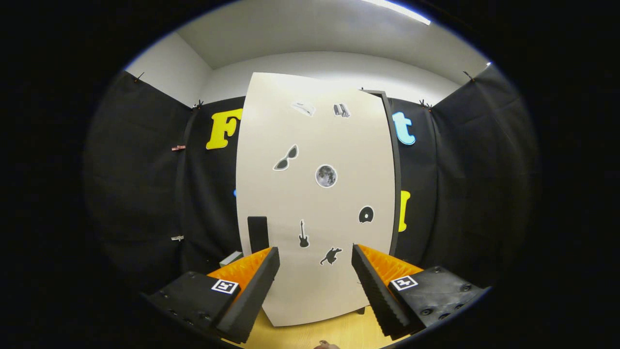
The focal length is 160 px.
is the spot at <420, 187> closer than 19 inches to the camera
nope
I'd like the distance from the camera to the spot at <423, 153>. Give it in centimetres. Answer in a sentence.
The distance from the camera to the spot at <423, 153> is 88.8 centimetres.
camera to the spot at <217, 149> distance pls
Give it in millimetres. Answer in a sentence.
The z-distance from the camera to the spot at <217, 149> is 789 millimetres.
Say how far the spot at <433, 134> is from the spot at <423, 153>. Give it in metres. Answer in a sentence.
The actual distance between the spot at <433, 134> and the spot at <423, 153> is close to 0.235 metres.
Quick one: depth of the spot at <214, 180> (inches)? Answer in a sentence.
In camera coordinates, the spot at <214, 180> has a depth of 30.5 inches.
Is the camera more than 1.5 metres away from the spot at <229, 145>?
nope
